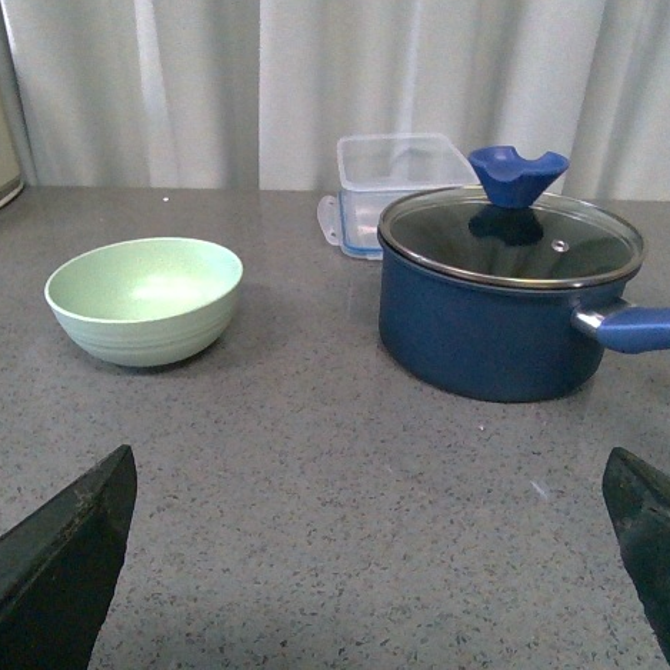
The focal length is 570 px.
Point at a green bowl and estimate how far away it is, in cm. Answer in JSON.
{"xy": [143, 300], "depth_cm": 44.5}
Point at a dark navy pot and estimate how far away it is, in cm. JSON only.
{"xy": [510, 290], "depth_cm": 30.3}
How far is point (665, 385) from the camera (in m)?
0.37
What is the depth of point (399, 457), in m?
0.31
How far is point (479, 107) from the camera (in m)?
0.68
